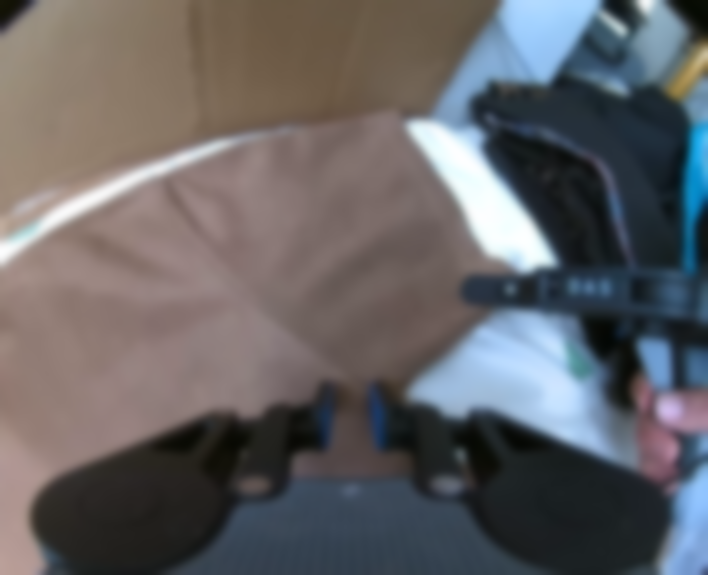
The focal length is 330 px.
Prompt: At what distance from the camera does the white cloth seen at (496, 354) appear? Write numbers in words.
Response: Nineteen centimetres

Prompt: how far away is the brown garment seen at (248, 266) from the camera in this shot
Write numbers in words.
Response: Seventeen centimetres

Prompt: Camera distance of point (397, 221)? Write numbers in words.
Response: Twenty-one centimetres

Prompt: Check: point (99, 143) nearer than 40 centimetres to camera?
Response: Yes

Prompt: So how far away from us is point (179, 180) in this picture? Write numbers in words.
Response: Eighteen centimetres

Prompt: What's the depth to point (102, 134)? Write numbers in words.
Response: Eighteen centimetres

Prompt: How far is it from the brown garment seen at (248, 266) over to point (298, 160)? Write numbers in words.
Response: Nine centimetres

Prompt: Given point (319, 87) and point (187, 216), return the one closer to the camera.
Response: Point (187, 216)

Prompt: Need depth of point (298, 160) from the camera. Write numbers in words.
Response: Twenty-one centimetres

